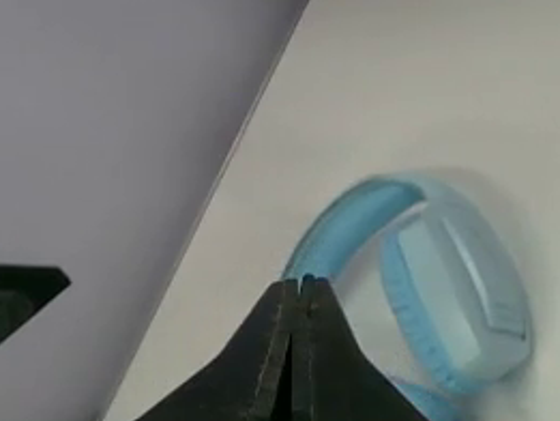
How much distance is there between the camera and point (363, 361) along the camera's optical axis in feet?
0.334

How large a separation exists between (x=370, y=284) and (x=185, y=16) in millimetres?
404

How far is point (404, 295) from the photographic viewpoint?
47.8 centimetres

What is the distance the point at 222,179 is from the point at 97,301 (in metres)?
0.181

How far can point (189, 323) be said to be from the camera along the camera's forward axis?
2.641 feet

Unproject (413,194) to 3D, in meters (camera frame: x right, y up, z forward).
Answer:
(0.093, 0.011, 0.585)

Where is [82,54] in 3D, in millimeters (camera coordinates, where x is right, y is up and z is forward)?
(-194, 154, 848)

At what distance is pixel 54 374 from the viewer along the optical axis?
0.886 metres

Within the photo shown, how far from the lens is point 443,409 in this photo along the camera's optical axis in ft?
1.719

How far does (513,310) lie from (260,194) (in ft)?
1.219

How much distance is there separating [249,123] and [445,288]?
0.455 metres

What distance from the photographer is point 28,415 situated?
878 mm

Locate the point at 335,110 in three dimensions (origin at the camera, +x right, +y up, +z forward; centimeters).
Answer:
(5.2, 9.2, 77.5)

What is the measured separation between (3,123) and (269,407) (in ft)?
2.571

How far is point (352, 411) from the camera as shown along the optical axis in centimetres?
8.6

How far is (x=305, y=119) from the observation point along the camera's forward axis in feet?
2.650

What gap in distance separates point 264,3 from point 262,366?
87.9cm

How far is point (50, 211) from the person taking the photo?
0.856m
